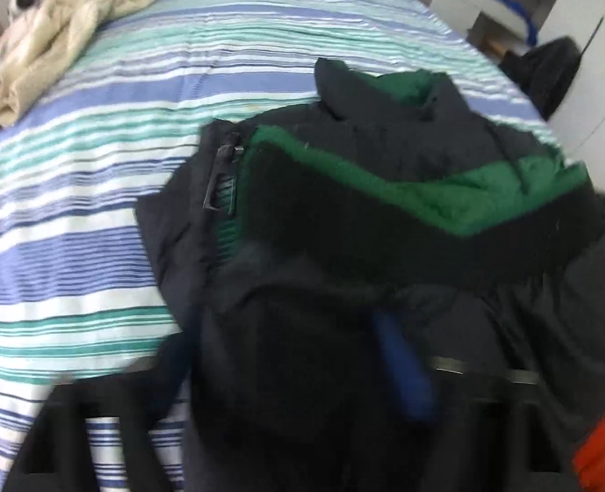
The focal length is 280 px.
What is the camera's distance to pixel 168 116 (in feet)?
0.756

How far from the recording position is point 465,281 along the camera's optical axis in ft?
0.548

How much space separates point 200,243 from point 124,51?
1.239ft

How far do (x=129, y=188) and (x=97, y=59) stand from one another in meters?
0.289

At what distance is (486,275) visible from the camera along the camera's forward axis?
171 mm

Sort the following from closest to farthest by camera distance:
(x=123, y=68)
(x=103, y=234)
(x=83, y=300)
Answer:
1. (x=83, y=300)
2. (x=103, y=234)
3. (x=123, y=68)

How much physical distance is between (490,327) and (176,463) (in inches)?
8.54

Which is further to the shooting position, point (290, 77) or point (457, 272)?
point (290, 77)

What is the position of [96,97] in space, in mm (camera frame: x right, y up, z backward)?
(-235, 169, -221)

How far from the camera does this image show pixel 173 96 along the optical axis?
24.6 centimetres

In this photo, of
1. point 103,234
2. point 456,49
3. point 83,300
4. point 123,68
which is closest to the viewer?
point 83,300

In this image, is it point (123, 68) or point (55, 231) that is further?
point (123, 68)

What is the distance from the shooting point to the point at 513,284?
16.9 cm

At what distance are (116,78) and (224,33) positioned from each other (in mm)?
185

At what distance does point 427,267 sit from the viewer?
16.5 cm

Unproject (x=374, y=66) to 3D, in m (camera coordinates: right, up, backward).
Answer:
(0.116, 0.279, -0.363)

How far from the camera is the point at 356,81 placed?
10.54 inches

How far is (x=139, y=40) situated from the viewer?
29.5 centimetres

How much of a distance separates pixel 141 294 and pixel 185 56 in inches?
12.23

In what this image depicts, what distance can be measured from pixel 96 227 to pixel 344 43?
1.508 ft

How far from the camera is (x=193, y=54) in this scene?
0.286 meters

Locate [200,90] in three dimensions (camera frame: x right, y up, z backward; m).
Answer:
(-0.111, 0.171, -0.258)
